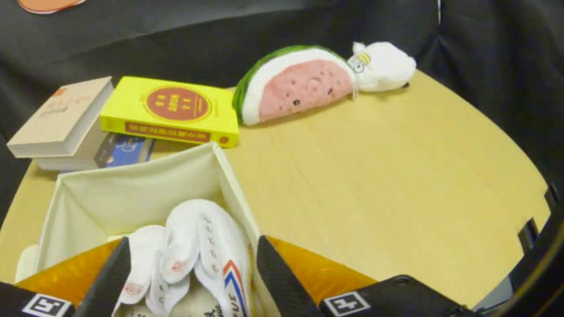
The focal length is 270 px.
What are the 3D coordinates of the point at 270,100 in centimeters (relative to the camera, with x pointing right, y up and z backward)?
(-2.1, 13.0, -52.1)

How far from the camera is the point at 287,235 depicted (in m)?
0.355

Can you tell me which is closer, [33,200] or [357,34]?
[33,200]

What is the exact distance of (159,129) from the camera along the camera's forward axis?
0.436m

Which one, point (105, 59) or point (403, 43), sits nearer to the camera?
point (105, 59)

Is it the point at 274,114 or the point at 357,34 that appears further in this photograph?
the point at 357,34

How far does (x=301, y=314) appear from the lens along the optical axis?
8.6 cm

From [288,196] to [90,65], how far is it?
25.77 inches

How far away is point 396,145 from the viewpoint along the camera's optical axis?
519mm

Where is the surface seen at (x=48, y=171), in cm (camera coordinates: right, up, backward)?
(-50.6, -5.4, -42.8)

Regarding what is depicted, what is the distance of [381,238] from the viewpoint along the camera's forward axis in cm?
34.3

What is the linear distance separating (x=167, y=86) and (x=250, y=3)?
0.386 meters

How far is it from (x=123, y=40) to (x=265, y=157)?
0.526 metres

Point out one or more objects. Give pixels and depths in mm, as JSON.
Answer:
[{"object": "small white plush", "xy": [382, 66], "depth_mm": 605}, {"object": "open cream fabric storage box", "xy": [125, 196], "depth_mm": 272}, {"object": "pale wood worktop", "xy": [391, 196], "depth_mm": 408}, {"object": "watermelon-slice plush", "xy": [295, 83], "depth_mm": 524}]

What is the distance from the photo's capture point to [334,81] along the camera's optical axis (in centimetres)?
56.9

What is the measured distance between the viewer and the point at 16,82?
464 millimetres

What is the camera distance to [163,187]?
284mm

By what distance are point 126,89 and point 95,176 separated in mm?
314
